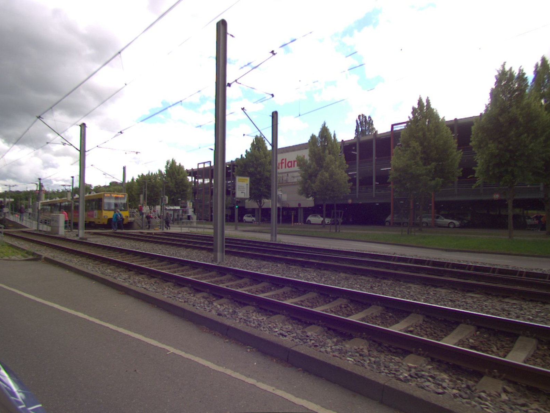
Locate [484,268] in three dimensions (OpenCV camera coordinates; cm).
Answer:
(555, 159, 903)

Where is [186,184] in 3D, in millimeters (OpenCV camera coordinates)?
(-15532, -3761, 60441)

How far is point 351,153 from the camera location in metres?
51.2

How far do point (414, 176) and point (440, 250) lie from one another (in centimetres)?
703

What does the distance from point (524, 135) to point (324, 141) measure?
20.2 meters

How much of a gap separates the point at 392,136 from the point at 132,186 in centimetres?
5757

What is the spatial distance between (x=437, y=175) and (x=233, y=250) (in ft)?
71.5

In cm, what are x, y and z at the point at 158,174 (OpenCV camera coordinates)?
(-2345, -632, 6939)

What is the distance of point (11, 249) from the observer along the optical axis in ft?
46.5

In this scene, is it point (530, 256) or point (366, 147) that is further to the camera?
point (366, 147)

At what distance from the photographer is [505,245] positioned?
1767 cm

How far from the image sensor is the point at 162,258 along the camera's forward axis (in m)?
10.9

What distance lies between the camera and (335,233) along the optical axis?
95.7 ft

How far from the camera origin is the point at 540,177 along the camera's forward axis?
20083 millimetres

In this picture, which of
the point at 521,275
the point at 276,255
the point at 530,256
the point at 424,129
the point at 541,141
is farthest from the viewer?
the point at 424,129

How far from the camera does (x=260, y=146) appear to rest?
4419 centimetres

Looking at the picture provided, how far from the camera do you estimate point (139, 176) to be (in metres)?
68.9

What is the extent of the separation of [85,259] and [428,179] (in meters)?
21.2

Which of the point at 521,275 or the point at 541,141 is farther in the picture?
the point at 541,141

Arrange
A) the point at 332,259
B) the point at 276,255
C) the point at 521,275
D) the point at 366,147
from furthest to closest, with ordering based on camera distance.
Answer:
the point at 366,147 > the point at 276,255 > the point at 332,259 > the point at 521,275

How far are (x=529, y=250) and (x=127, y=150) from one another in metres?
25.0

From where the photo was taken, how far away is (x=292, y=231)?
33.1 m
